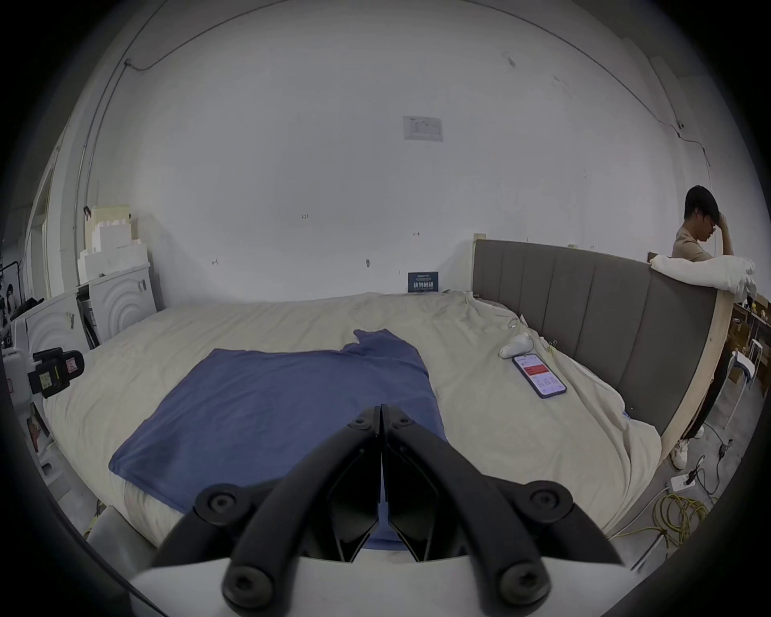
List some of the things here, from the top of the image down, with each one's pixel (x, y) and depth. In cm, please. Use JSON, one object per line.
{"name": "white plastic object", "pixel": [522, 343], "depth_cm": 55.3}
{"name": "smartphone", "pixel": [545, 383], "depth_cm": 42.5}
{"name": "blue cloth", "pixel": [242, 417], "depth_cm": 36.5}

